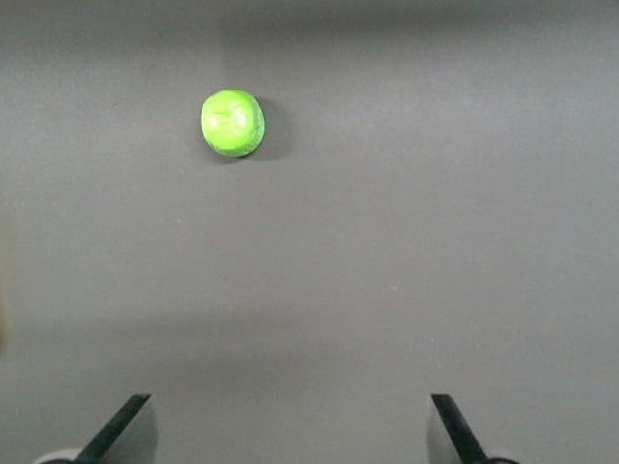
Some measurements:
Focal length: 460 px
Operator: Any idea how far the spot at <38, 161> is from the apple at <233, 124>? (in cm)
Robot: My estimate is 28.1 cm.
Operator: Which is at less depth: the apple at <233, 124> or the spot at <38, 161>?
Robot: That's the apple at <233, 124>.
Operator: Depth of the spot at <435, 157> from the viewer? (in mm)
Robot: 574 mm or so.
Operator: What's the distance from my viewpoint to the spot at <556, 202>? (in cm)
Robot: I'd say 57.5 cm.
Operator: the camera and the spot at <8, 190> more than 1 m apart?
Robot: No
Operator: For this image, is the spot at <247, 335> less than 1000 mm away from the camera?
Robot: Yes
